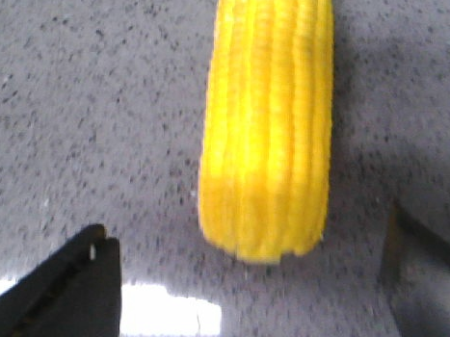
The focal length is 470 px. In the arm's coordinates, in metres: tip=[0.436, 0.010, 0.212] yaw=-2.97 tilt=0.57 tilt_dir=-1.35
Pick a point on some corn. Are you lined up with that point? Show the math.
Corn: pixel (263, 194)
Where the gripper would land: (256, 246)
Gap right in the image ≈ 0.003 m
Gap up in the image ≈ 0.018 m
Image right, in the arm's axes = (cos(yaw), sin(yaw)) = (cos(-2.97), sin(-2.97)) = (-0.985, -0.171)
Image up, in the arm's axes = (-sin(yaw), cos(yaw)) = (0.171, -0.985)
Move = gap right × image right + gap up × image up = 0.003 × (-0.985, -0.171) + 0.018 × (0.171, -0.985) = (0.000, -0.018) m
Target = tip + move = (0.436, 0.010) + (0.000, -0.018) = (0.436, -0.008) m
Distance to move = √(0.000² + (-0.018)²) = 0.018 m
Lined up (within 0.02 m)? 0.018 < 0.02, so yes
